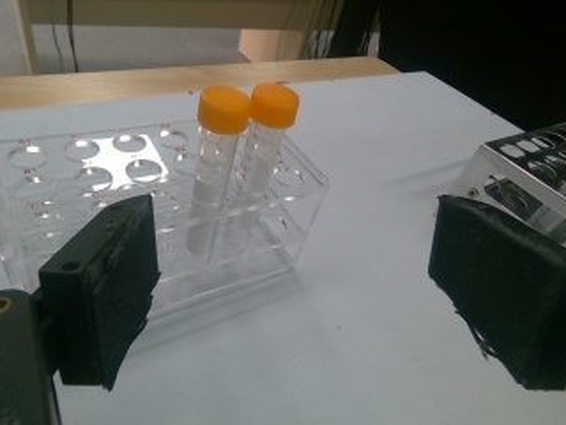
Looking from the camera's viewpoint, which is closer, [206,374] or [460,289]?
[460,289]

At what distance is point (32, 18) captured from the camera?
1.205 meters

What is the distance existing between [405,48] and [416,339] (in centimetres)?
135.2

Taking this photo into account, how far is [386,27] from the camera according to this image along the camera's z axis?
1.446 meters

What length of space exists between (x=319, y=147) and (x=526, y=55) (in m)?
0.933

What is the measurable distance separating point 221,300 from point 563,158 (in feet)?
0.900

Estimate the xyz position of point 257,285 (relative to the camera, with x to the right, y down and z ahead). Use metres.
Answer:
(-0.016, 0.046, 0.239)

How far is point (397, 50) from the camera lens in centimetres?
141.6

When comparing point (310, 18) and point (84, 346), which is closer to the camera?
point (84, 346)

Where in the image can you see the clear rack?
(172, 224)

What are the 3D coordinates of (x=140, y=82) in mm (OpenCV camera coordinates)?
(-164, -149, 429)

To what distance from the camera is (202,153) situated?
0.160 metres

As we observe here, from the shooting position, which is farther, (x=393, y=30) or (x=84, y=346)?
(x=393, y=30)

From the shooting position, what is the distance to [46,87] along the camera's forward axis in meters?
0.376

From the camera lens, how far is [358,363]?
218 mm

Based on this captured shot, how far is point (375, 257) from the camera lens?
0.933ft

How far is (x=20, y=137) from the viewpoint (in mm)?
286

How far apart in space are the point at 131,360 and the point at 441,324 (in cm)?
18.9
